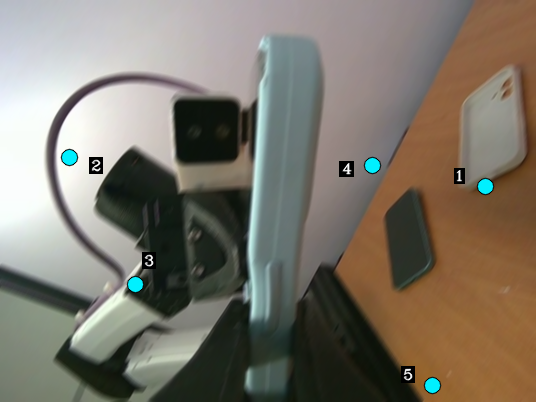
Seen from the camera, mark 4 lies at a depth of 69.4 centimeters.
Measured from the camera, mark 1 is 35.8 centimeters away.
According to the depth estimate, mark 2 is 64.2 centimeters from the camera.
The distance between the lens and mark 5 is 31.3 centimeters.
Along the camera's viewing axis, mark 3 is 33.4 centimeters out.
